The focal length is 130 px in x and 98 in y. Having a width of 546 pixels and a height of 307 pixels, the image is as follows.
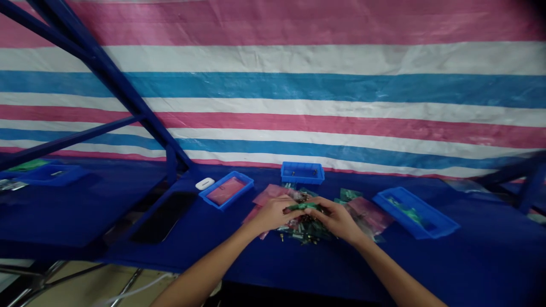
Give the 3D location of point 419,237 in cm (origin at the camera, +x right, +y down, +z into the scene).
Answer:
(35.6, 26.4, 32.5)

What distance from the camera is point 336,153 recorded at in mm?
491

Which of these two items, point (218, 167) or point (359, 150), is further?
point (218, 167)

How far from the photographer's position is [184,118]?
0.433 m

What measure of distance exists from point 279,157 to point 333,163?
21.3cm

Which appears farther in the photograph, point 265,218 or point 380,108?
point 380,108

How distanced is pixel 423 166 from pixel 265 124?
0.565 metres

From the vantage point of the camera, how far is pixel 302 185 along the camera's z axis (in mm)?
479

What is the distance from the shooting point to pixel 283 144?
0.507 meters

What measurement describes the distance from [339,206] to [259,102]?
1.345ft

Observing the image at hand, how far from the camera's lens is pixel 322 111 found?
0.393 metres

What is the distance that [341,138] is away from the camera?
45.6 centimetres

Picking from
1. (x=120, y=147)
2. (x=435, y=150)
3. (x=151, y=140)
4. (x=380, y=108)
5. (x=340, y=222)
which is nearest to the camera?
(x=340, y=222)

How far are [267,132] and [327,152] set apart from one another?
0.790 ft

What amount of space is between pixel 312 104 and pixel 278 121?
0.118 metres

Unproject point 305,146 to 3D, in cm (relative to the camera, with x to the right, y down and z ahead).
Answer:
(12.7, -4.1, 50.3)

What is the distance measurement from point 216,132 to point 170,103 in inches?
6.35

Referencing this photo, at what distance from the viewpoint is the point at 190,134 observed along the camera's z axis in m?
0.481

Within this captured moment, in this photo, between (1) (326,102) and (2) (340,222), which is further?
(1) (326,102)

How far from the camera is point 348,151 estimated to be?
1.578ft

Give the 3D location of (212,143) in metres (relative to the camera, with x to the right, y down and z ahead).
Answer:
(-0.227, -0.056, 0.507)

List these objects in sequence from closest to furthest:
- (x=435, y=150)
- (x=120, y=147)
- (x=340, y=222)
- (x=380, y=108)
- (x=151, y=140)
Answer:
(x=340, y=222)
(x=380, y=108)
(x=435, y=150)
(x=151, y=140)
(x=120, y=147)

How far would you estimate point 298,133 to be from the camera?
0.461m
